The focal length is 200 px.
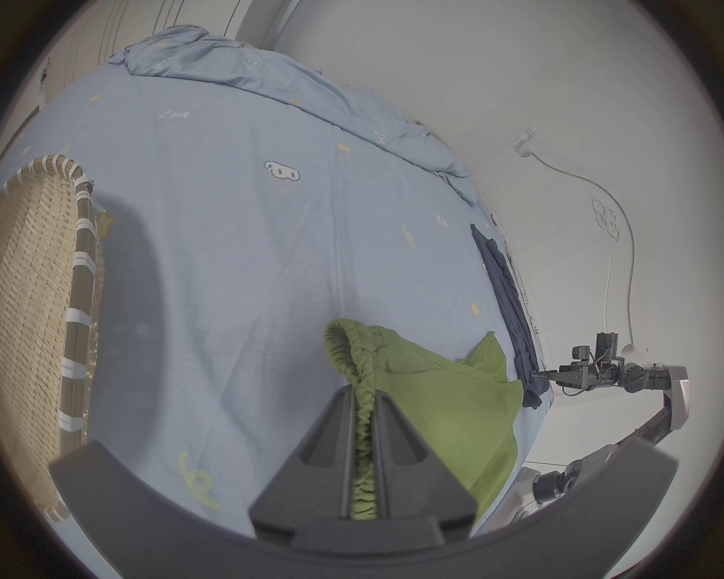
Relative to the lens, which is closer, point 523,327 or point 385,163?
point 385,163

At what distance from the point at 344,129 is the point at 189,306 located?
508mm

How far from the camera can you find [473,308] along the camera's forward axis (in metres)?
0.390

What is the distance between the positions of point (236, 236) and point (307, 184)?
135mm

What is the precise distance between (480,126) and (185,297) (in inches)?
75.28

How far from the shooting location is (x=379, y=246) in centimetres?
28.4

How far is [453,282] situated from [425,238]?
10.8 centimetres

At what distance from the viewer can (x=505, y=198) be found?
0.915 metres

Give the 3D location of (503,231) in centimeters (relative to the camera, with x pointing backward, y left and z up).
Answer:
(-93.1, -79.8, 32.5)

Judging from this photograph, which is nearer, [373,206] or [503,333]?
[373,206]

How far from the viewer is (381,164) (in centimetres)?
41.8

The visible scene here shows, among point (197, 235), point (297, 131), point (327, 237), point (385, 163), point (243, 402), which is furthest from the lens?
point (385, 163)

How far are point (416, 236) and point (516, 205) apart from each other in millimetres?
974

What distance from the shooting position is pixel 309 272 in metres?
0.201

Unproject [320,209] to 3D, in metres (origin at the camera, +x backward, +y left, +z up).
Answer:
(-0.247, 0.055, 0.106)

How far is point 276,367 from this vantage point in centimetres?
14.8

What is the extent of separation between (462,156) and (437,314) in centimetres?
161.4

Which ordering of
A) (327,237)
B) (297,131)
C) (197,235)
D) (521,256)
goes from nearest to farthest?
(197,235) → (327,237) → (297,131) → (521,256)

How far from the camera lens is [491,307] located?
46.2cm

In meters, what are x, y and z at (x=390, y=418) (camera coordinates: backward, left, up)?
(-0.068, -0.011, -0.051)

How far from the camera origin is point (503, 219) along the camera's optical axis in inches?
36.62

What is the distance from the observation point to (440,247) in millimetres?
406

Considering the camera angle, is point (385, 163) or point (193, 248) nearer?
point (193, 248)
